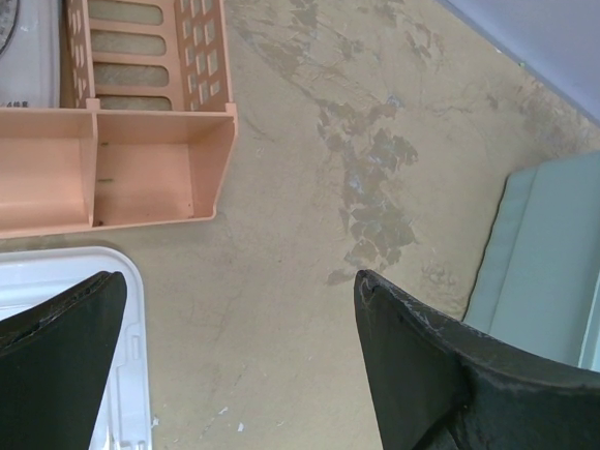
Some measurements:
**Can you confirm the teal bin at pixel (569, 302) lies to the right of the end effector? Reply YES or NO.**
YES

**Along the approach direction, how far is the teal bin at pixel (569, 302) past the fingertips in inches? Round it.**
~5 inches

